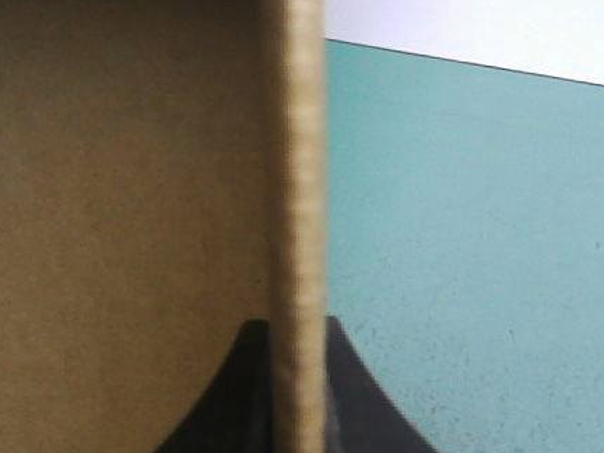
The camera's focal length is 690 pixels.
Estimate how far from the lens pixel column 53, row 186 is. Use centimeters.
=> 17.3 cm
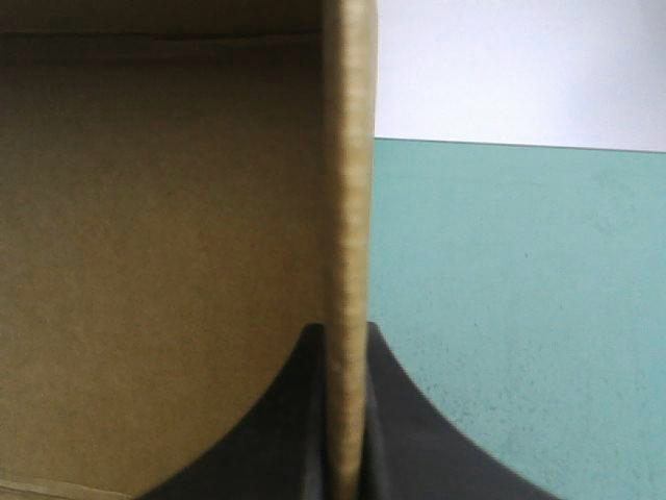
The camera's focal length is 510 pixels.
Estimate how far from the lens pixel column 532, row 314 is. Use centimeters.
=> 44.9 cm
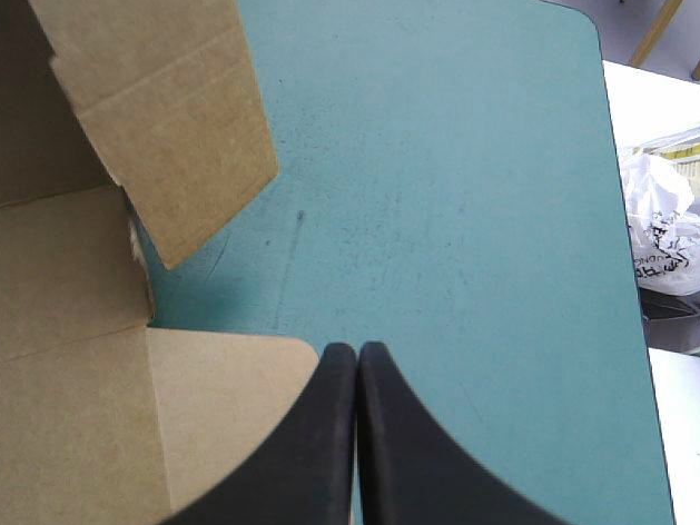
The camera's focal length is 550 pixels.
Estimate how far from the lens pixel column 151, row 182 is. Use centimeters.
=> 25.0 cm
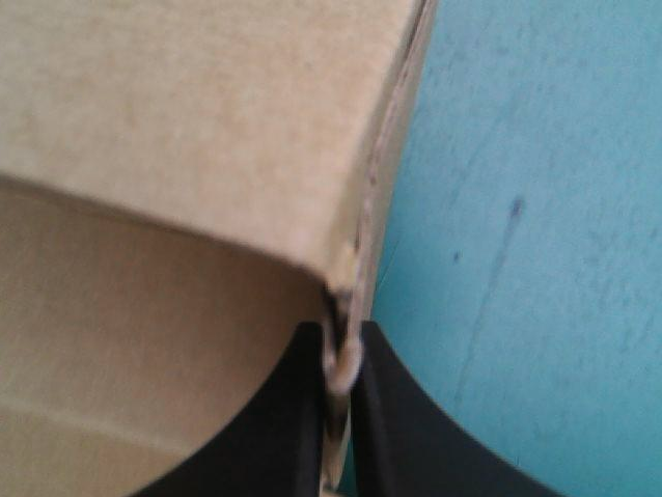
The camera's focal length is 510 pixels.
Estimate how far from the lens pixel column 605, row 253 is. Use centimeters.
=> 25.3 cm
